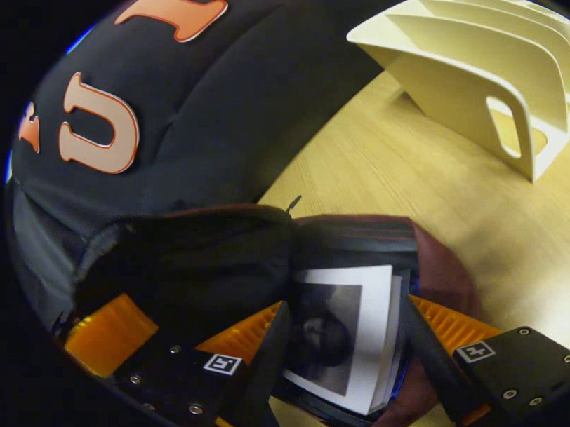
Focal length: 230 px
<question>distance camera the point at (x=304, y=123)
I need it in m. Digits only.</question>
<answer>0.481</answer>
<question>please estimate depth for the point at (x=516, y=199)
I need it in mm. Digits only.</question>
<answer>129</answer>
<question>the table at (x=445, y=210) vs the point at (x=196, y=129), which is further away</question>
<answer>point at (x=196, y=129)</answer>
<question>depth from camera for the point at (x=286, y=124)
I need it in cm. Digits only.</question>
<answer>46.7</answer>
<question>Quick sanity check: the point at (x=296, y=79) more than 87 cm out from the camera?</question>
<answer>No.</answer>
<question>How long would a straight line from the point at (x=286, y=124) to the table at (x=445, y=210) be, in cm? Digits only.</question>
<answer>38.7</answer>
